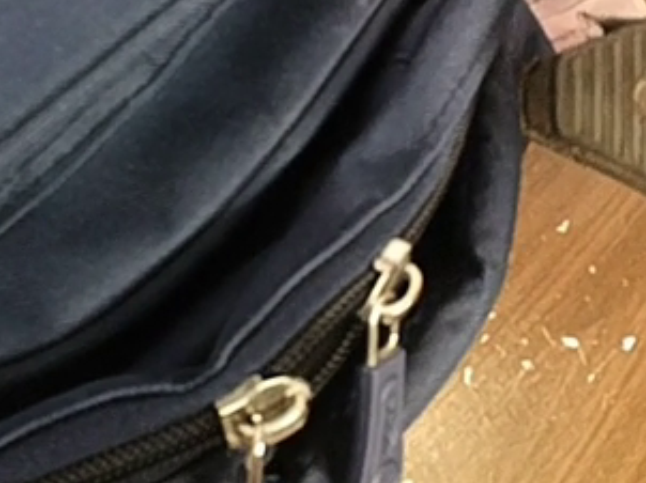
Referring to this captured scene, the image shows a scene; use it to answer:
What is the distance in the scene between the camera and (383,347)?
0.390 ft

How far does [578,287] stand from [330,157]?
0.16 m

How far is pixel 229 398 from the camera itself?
10.6cm

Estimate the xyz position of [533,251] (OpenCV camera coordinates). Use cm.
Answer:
(7.4, 0.4, 24.6)

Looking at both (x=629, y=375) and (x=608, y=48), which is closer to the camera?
(x=608, y=48)

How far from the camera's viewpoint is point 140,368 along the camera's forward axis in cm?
12.1

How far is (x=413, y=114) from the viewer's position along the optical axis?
0.13m

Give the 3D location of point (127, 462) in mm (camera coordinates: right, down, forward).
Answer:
(-29, 34, 104)

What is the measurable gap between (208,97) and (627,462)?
0.694ft

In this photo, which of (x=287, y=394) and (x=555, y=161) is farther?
(x=555, y=161)

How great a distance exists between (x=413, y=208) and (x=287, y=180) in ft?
0.08

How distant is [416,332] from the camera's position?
0.13m

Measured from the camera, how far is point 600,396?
0.25 meters

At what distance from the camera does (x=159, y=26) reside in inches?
4.59

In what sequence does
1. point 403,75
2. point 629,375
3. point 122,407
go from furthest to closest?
point 629,375 > point 403,75 > point 122,407

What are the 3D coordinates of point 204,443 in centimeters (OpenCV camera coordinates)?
(-1.8, 3.1, 10.7)

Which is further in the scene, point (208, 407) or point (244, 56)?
point (244, 56)

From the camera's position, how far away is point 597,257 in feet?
0.85

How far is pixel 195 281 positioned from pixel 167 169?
20 millimetres

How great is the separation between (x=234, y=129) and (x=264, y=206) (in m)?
0.01

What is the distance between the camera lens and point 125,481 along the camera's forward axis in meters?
0.11

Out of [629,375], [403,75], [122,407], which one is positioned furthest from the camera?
[629,375]
